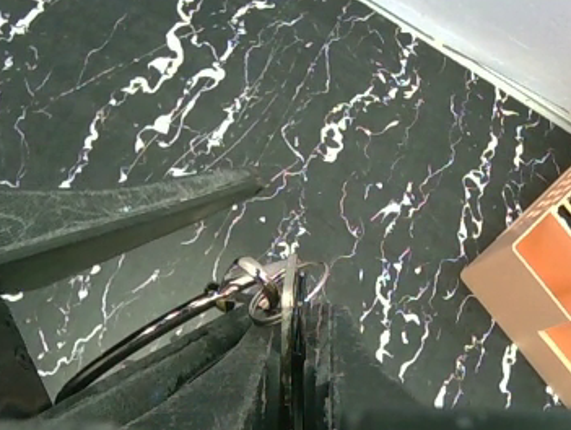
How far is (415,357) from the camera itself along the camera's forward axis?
56.6 centimetres

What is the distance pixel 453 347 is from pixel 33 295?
36.1 centimetres

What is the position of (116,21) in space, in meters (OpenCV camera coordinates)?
(-0.153, -0.175, 0.604)

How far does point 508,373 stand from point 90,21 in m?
0.503

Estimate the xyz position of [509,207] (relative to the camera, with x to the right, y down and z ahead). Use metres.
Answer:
(0.237, -0.008, 0.658)

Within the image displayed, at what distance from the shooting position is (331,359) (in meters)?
0.103

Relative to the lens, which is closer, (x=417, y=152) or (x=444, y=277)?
(x=444, y=277)

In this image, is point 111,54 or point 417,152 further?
point 417,152

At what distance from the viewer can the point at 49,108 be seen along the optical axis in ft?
1.824

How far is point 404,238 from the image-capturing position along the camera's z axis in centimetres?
60.8

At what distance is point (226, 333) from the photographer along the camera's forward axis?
0.144 meters

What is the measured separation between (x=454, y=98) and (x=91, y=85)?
37.0 cm

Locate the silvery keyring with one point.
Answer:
(261,308)

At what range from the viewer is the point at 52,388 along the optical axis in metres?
0.477

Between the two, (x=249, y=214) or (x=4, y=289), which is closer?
(x=4, y=289)

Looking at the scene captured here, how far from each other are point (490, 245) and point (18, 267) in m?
0.561

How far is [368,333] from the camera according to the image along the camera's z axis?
562 millimetres

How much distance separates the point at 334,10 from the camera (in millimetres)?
686
